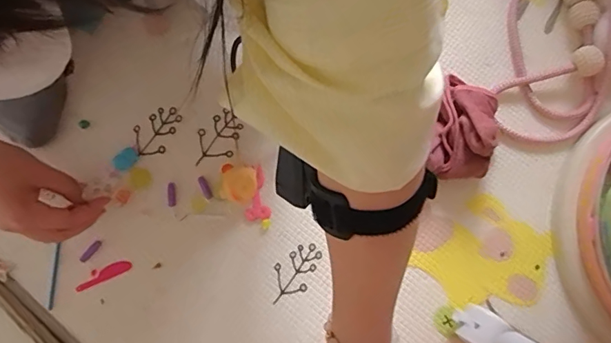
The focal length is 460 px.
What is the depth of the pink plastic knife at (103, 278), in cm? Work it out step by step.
Edges: (75, 288), (131, 263)
Actual size parallel to the image plane ≈ 6.1 cm
Size in the image = √((131 - 75)² + (288 - 263)²) = 61 px
Distance from the camera = focal length · actual size / size in the image = 460 · 6.1 / 61 = 46.0 cm
